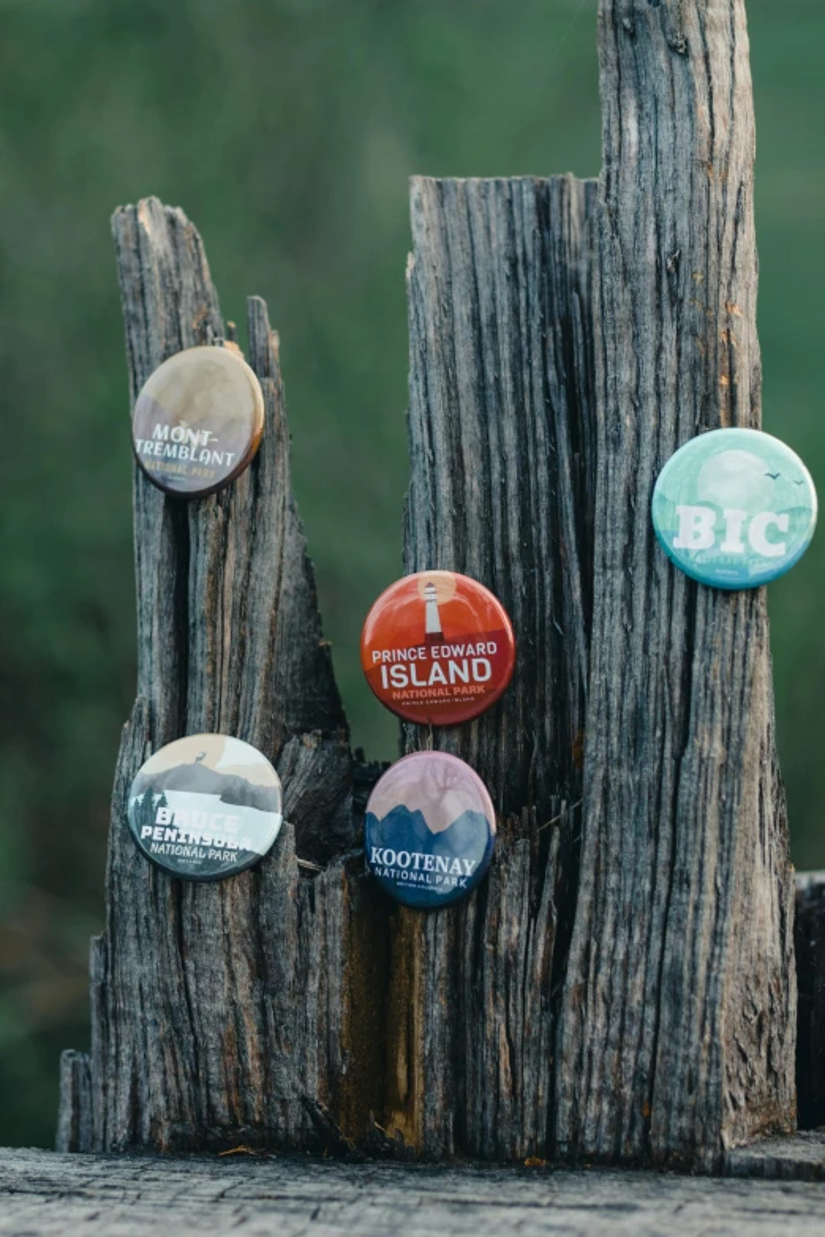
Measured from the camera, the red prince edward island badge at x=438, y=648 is 17.0 inches away.
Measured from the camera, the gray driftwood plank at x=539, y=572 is 17.2 inches away.
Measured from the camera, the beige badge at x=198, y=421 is 17.7 inches away.
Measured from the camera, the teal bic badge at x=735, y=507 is 16.4 inches away.
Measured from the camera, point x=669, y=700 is 16.1 inches away.
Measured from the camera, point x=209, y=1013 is 16.6 inches away.
